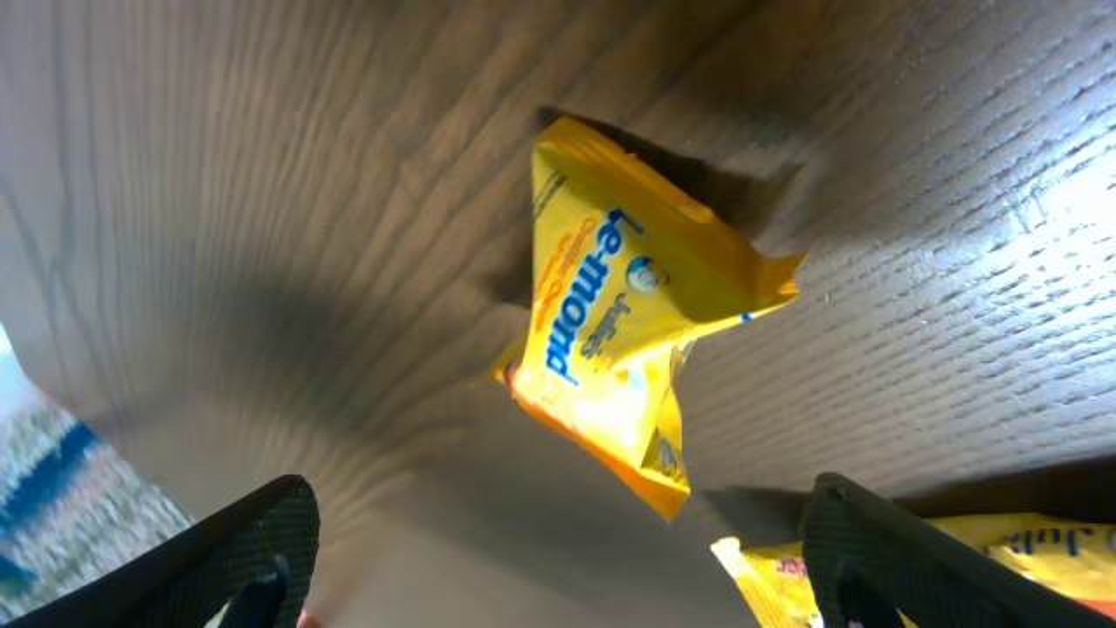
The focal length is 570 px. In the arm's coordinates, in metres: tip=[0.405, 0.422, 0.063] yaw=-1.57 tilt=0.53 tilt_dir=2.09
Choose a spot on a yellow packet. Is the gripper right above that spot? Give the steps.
Yellow packet: pixel (653, 278)
Spot straight below the gripper: (619, 401)
Error right in the image ≈ 0.000 m
Error up in the image ≈ 0.023 m
Image right, in the arm's axes = (cos(yaw), sin(yaw)) = (cos(-1.57), sin(-1.57)) = (0.001, -1.000)
Image up, in the arm's axes = (-sin(yaw), cos(yaw)) = (1.000, 0.001)
Move = error right × image right + error up × image up = 0.000 × (0.001, -1.000) + 0.023 × (1.000, 0.001) = (0.023, 0.000) m
New position = tip + move = (0.405, 0.422) + (0.023, 0.000) = (0.428, 0.422) m
Length of the move = √(0.023² + 0.000²) = 0.023 m
Lined up (within 0.02 m)? 0.023 ≥ 0.02, so no
